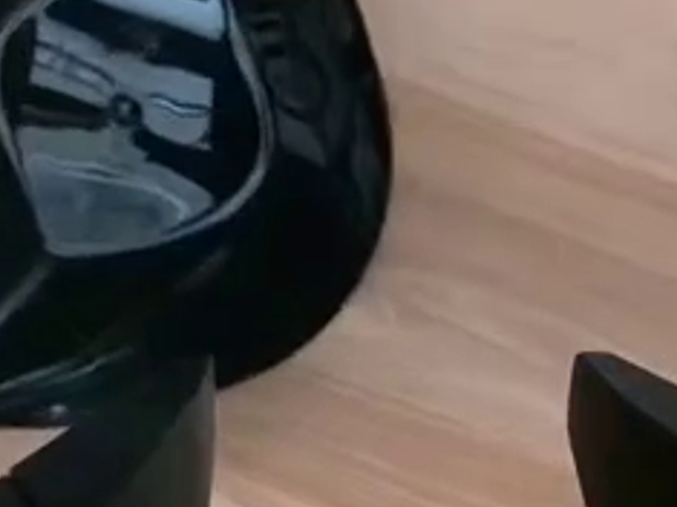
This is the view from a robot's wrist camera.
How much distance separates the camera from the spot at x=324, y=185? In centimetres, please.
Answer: 14.3 centimetres
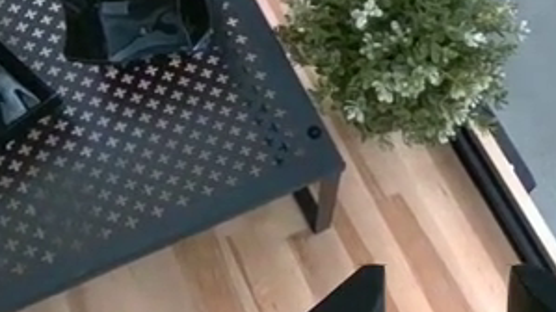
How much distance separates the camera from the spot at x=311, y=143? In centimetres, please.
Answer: 40.6 centimetres
